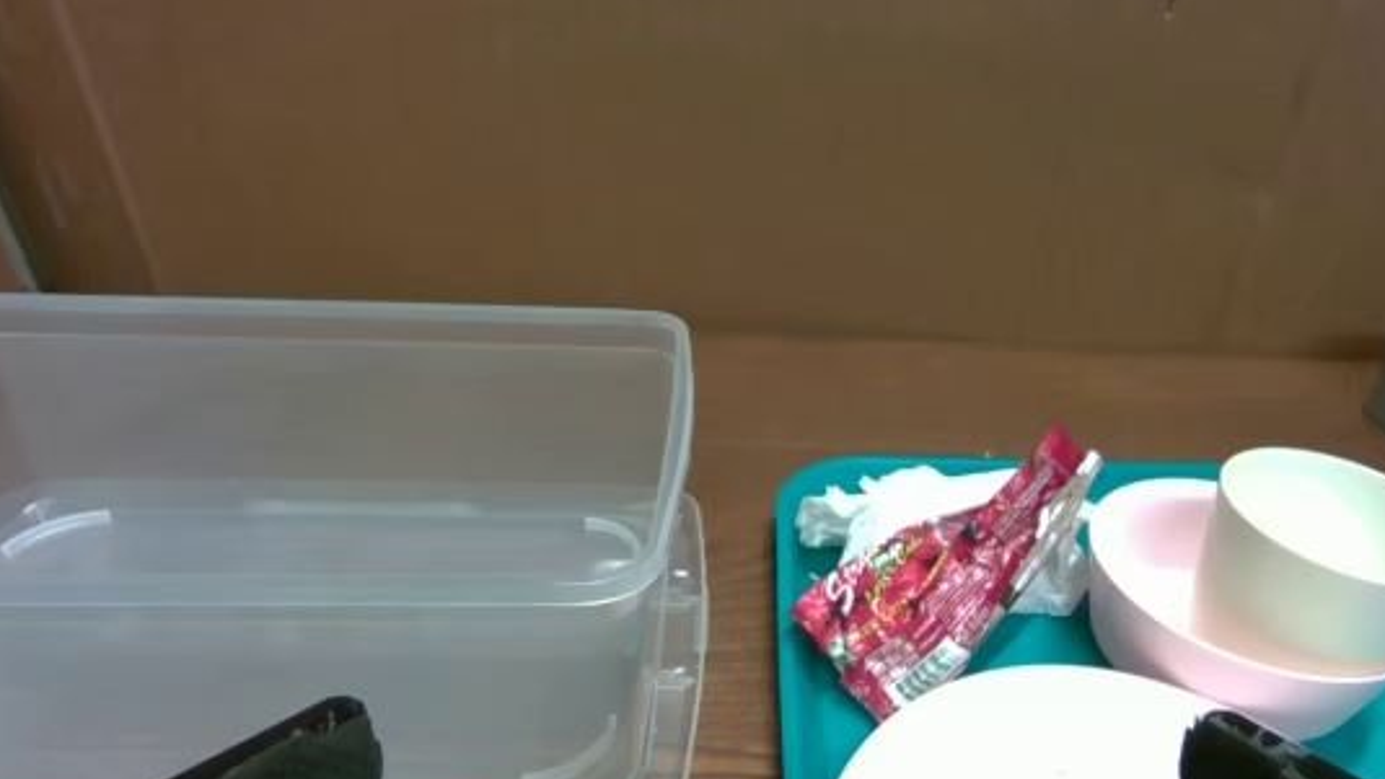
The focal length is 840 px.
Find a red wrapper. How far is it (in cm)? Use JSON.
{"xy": [899, 614], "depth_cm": 31.6}
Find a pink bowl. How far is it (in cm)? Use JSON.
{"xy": [1148, 526], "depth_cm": 36.1}
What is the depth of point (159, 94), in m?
0.55
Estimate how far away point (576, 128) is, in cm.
54.9
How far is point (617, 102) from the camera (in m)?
0.54
